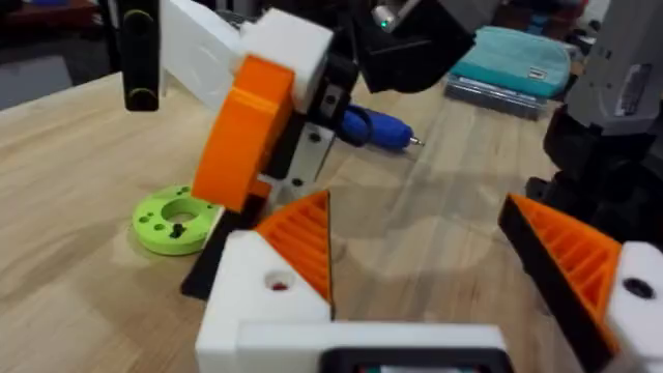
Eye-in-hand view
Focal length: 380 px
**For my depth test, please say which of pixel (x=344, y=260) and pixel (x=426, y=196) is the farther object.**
pixel (x=426, y=196)

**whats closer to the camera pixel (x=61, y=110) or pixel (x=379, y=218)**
pixel (x=379, y=218)

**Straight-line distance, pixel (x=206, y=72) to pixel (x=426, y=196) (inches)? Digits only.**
12.8

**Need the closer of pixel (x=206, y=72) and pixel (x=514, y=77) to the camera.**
pixel (x=206, y=72)

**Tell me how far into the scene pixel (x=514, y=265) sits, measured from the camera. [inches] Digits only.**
16.0

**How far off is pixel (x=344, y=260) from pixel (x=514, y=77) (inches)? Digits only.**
22.6

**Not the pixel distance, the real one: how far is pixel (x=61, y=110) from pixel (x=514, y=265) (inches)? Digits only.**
24.9

